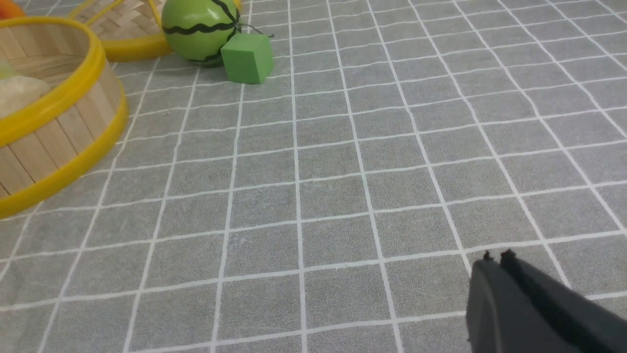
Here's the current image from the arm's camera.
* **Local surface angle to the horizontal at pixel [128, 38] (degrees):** 13
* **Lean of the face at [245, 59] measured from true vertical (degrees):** 1
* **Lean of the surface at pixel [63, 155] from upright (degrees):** 1
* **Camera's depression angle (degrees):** 42
